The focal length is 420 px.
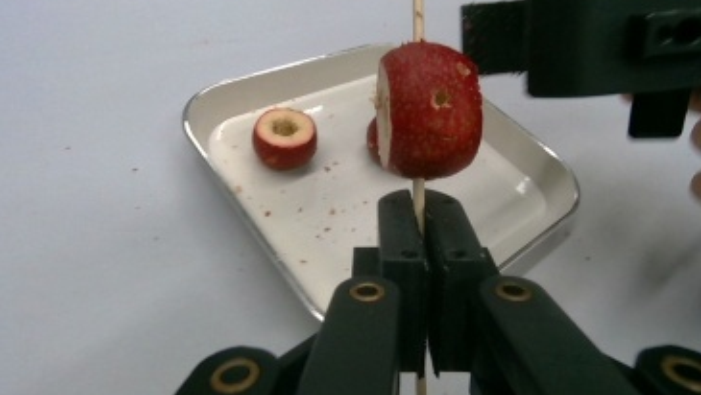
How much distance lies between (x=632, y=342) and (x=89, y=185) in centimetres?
23.7

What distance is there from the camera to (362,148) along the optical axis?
21.5 centimetres

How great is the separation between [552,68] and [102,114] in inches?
8.07

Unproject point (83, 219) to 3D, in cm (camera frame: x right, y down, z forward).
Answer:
(-10.5, 0.9, 17.0)

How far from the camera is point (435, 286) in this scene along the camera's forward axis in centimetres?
7.7

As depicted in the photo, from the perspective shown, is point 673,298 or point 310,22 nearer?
point 673,298

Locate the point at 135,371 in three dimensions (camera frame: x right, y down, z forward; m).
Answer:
(-0.069, 0.056, 0.136)

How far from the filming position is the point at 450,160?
80 millimetres

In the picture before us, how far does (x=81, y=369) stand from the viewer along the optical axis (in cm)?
13.5

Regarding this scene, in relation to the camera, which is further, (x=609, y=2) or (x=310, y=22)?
(x=310, y=22)

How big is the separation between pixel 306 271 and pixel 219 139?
0.276ft

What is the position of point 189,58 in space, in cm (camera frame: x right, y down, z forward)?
(-9.4, -8.1, 24.9)

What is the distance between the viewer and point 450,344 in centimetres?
7.3

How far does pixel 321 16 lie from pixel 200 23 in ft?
0.28

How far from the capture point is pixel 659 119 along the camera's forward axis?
128 mm

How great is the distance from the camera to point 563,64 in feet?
0.28

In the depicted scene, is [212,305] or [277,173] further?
[277,173]

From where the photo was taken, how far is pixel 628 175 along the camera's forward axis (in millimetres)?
238

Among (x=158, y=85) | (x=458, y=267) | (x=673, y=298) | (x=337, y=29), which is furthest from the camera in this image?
(x=337, y=29)

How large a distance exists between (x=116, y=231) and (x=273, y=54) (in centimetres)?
14.7

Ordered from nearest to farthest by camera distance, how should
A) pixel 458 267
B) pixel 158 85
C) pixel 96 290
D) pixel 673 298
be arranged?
pixel 458 267, pixel 96 290, pixel 673 298, pixel 158 85

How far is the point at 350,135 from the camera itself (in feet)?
0.72

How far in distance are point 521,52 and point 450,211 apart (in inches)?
3.02
